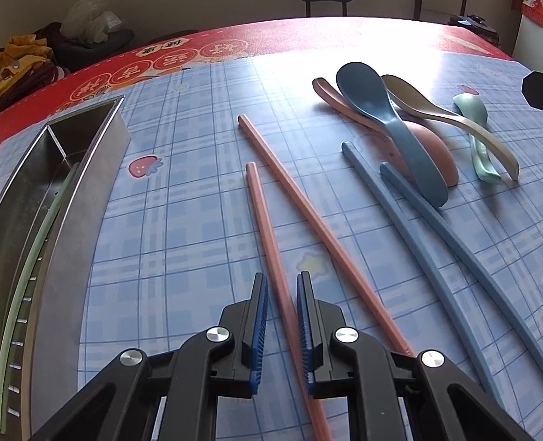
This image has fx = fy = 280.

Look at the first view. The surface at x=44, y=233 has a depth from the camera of 16.1 cm.
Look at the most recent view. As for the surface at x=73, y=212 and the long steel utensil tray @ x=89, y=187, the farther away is the long steel utensil tray @ x=89, y=187.
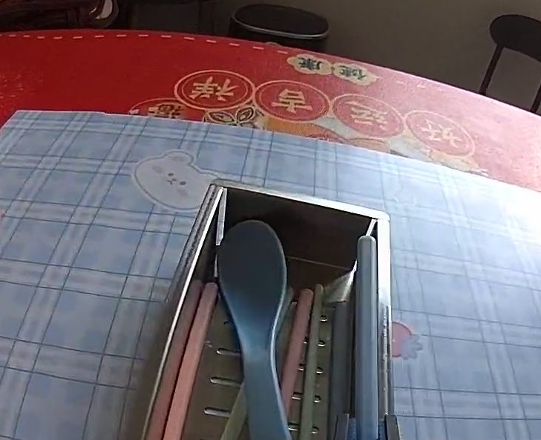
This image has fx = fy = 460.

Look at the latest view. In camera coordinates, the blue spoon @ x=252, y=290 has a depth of 22.3 cm.
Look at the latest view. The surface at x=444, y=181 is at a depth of 35.2 cm.
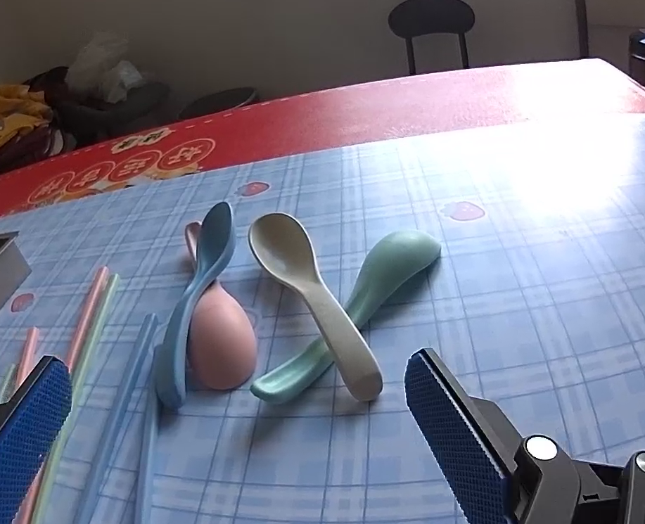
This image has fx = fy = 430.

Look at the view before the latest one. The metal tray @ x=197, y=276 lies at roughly 20.8 cm from the camera.
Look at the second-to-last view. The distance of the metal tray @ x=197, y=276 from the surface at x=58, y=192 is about 14.2 cm.
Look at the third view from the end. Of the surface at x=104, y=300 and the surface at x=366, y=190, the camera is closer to the surface at x=104, y=300.
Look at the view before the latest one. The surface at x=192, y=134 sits 34.9 cm from the camera.
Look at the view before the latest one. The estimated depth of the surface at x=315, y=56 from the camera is 51.2 cm.
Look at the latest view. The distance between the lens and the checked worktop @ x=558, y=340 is 18.8 cm.
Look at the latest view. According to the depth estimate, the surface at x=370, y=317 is 22.7 cm from the camera.
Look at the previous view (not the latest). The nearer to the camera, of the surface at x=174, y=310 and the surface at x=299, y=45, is the surface at x=174, y=310.
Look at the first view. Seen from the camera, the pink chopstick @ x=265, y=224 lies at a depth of 15.1 cm.
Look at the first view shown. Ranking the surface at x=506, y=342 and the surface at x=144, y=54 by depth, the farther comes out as the surface at x=144, y=54.
